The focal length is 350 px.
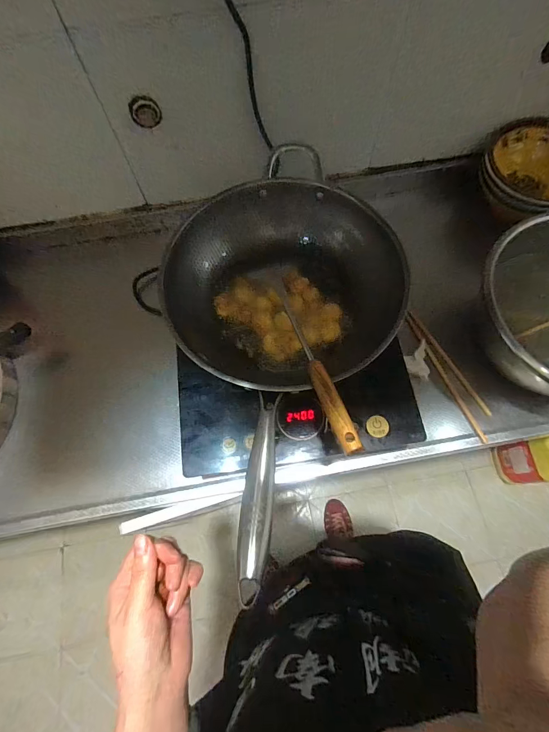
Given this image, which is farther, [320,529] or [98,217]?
[320,529]

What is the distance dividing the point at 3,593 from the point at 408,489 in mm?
1374

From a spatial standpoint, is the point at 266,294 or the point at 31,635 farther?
the point at 31,635

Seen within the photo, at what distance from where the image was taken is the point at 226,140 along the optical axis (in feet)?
2.070

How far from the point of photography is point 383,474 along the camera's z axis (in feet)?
4.231

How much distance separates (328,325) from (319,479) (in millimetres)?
930

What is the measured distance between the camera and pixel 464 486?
122.2cm

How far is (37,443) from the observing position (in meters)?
0.585

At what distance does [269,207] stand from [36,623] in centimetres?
138.1

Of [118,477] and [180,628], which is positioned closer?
[180,628]

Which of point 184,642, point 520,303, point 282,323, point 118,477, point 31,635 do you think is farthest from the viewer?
point 31,635

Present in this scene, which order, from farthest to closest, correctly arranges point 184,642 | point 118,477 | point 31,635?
point 31,635 → point 118,477 → point 184,642

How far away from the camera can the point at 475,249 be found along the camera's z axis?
2.376 ft

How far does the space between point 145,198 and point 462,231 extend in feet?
2.129

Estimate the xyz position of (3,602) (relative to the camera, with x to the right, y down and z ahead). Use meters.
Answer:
(-0.850, 0.744, 1.100)

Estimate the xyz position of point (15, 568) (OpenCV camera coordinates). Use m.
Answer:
(-0.830, 0.648, 1.123)

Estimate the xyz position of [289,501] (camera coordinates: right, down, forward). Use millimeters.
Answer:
(56, 488, 1258)

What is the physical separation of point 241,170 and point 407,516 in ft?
3.914

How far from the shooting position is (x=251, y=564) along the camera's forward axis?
30.5 cm

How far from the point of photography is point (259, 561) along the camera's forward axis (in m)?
0.307

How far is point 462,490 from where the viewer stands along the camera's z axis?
1.218m

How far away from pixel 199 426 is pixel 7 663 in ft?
4.004

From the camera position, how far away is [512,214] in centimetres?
65.9
